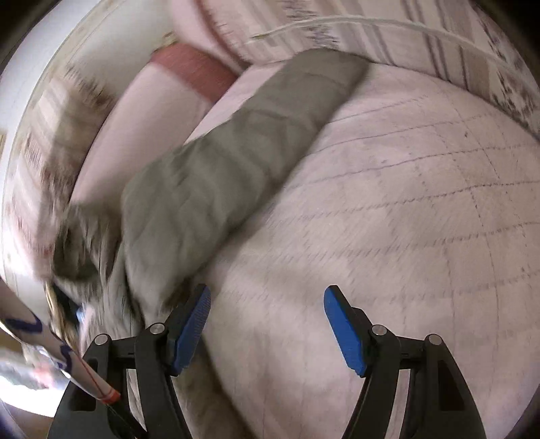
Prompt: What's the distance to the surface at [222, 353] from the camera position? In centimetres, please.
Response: 17 cm.

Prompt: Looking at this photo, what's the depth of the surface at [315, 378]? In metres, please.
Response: 0.12 m.

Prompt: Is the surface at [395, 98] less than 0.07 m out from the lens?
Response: No.

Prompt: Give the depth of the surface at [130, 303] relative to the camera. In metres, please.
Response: 0.21 m.

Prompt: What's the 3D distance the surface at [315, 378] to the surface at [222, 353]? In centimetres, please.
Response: 9 cm.

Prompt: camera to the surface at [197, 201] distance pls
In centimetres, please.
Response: 19 cm.

